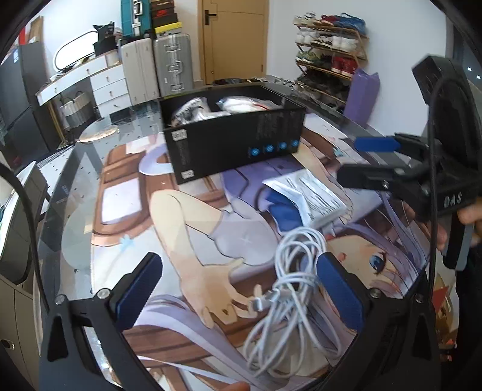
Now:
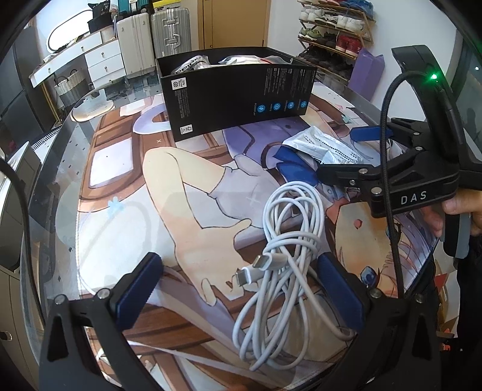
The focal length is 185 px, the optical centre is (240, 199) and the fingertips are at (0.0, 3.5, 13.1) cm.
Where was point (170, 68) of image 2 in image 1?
[171, 109]
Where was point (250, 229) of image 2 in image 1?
[243, 266]
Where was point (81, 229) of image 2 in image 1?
[96, 260]
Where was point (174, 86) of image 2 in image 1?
[175, 137]
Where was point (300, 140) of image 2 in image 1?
[284, 184]
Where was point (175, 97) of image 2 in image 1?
[176, 146]
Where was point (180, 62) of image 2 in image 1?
[181, 103]
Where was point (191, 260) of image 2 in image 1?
[193, 292]
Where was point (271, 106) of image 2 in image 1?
[264, 149]
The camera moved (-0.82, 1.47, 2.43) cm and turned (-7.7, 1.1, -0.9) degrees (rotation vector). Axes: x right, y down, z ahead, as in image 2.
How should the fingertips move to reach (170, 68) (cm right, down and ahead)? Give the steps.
Same point in image 1: (171, 109)
Lens distortion: too large to triangulate
Estimated depth: about 19.5 cm
Right of the camera: about -9.6 cm
Down from the camera: about -18.3 cm
From the fingertips = (right, down, depth) - fingertips = (-9.6, -18.3, 19.5) - (0.0, 3.5, 13.1) = (-9.6, -21.8, 6.4) cm
If I closed now, would that point be between the fingertips? no
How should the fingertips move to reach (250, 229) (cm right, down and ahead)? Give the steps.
Same point in image 1: (243, 266)
Lens distortion: small
With the camera's turn undone = (243, 266) rotated by (7.7, -1.1, 0.9) degrees = (239, 239)
Disparity in x = 239 - 250 = -11 px
Pixels from centre = 239 - 240 = -1 px
Depth = (focal length * move right - pixels from centre * move ahead) / disparity = (185 * (-0.82) - (-1) * 2.43) / (-11) = (-151.7 - (-2.43)) / (-11) = -149.27 / (-11) = 13.6 cm
Right of the camera = (x - centre x) * depth / focal length = (250 - 240) * 13.6 / 185 = 0.7 cm
Down from the camera = (y - centre y) * depth / focal length = (229 - 199) * 13.6 / 185 = 2.2 cm
From the fingertips = (right, down, depth) - fingertips = (0.7, 2.2, 13.6) - (0.0, 3.5, 13.1) = (0.7, -1.3, 0.5) cm
If I closed now, would that point be between the fingertips? maybe
